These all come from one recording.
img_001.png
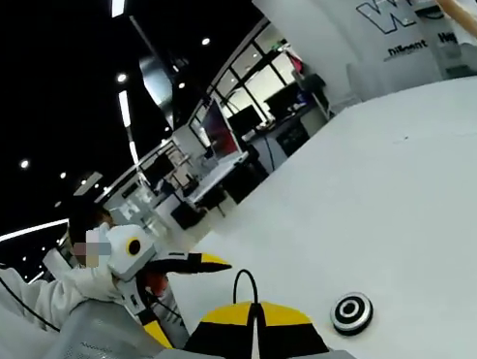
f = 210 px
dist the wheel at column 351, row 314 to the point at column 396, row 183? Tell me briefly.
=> Around 23.9cm, point to point.
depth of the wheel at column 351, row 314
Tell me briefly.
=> About 13.7cm from the camera.
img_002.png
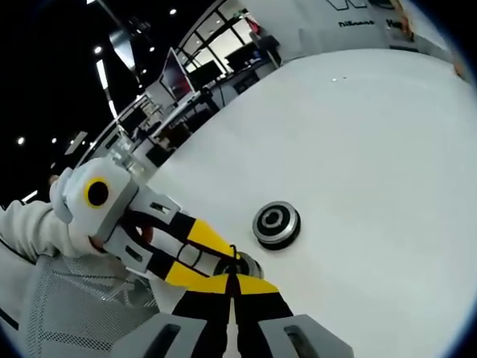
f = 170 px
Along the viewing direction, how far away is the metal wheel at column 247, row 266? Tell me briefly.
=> Somewhere near 12.2cm.
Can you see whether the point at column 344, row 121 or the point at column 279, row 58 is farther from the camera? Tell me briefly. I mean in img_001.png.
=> The point at column 279, row 58 is farther.
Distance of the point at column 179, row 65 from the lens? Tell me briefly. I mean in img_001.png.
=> About 76.7cm.
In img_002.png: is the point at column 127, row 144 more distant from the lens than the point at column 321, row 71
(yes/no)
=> Yes.
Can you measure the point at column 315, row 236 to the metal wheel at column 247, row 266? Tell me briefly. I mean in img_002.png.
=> About 6.3cm, straight-line.
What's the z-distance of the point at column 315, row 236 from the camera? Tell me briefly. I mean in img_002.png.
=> Depth: 12.8cm.
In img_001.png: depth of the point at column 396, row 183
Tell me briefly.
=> Close to 26.8cm.
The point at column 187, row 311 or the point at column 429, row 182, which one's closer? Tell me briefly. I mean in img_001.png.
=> It's the point at column 429, row 182.
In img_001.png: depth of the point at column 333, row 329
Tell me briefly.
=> I'd say 14.9cm.
